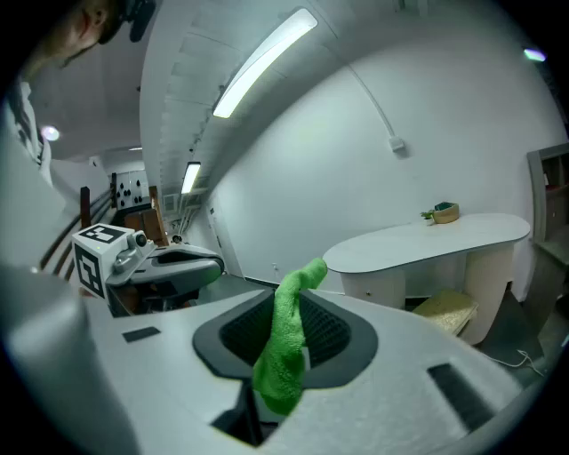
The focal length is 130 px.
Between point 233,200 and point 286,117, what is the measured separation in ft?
5.33

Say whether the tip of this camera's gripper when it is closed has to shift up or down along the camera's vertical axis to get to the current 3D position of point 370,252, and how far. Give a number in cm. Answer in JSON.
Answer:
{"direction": "down", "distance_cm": 11.3}

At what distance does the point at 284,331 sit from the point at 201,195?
4322mm

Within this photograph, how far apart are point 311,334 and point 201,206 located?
4.58 metres

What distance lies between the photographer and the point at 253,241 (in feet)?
7.09

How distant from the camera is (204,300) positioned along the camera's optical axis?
7.331ft

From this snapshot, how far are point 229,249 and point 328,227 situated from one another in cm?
245.5

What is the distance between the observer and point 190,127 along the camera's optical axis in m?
1.40

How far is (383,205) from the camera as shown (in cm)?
89.0

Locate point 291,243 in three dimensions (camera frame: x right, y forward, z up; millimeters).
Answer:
(77, 1620, -252)

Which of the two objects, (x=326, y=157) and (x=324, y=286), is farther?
(x=324, y=286)

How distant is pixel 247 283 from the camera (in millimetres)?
2579

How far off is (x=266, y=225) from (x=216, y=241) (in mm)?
2340

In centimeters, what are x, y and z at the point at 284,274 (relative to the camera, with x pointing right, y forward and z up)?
(0.1, 183.0, -73.8)

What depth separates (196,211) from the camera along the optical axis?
4.22m

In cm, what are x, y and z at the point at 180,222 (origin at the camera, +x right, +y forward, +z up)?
(-387.4, 420.4, -0.6)

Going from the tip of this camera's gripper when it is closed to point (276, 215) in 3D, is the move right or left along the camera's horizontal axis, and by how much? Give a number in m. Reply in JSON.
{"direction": "left", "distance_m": 0.094}

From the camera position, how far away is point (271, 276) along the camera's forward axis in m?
2.07

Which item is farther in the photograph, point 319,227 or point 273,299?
point 319,227

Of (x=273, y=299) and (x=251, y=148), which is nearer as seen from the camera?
(x=273, y=299)

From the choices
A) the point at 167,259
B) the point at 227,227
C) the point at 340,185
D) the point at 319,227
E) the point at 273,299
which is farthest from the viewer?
the point at 227,227

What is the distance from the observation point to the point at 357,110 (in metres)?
0.81

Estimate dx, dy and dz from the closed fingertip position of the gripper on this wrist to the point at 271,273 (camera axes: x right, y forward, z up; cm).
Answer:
(-20.5, 194.1, -75.9)

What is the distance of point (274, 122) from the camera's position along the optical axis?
4.488 feet

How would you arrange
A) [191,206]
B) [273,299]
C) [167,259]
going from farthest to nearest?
[191,206] → [167,259] → [273,299]

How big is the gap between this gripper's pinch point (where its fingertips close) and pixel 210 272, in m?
0.08

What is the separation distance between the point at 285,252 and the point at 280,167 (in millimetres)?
1065
